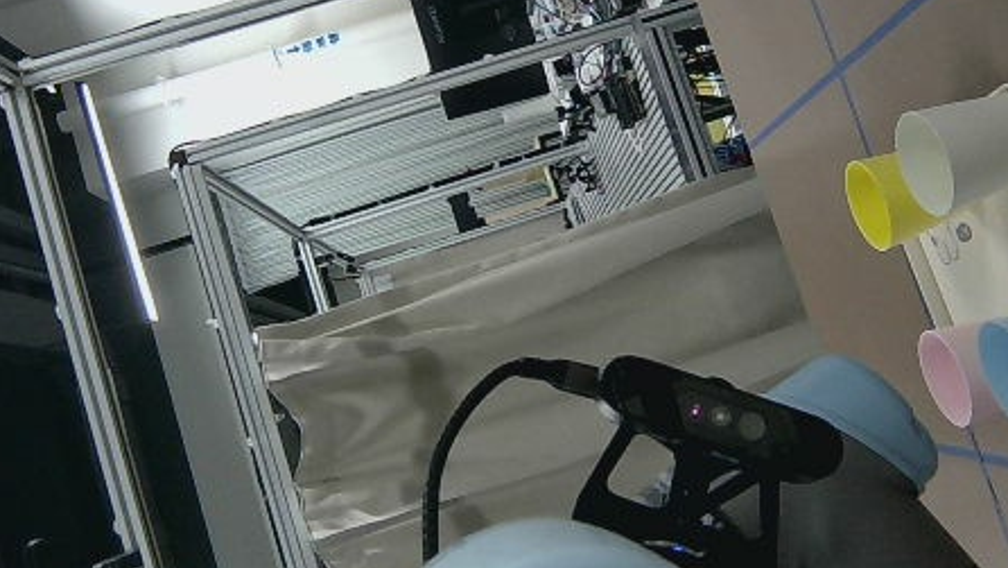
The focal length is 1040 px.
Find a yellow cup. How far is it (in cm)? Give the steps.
Pixel: (887, 213)
Edge pixels: (856, 160), (909, 239)
Apparent span = sqrt((909 - 856)**2 + (239 - 160)**2) = 95 px
True span ~ 7.6 cm
Distance from the camera = focal length * true span / apparent span = 1040 * 7.6 / 95 = 83.2 cm
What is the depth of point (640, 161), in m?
2.44
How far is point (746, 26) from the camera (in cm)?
128.2
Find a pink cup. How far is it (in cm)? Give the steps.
Pixel: (952, 367)
Edge pixels: (945, 328), (970, 425)
Apparent span = sqrt((970 - 945)**2 + (425 - 328)**2) = 100 px
True span ~ 7.4 cm
Distance from the camera = focal length * true span / apparent span = 1040 * 7.4 / 100 = 77.0 cm
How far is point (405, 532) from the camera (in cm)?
195.6
